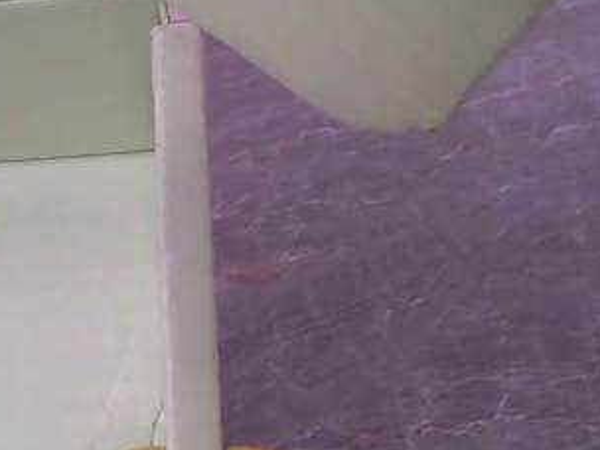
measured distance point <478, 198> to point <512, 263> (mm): 43
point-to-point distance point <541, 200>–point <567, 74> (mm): 90
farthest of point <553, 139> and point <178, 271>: point <553, 139>
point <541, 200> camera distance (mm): 352
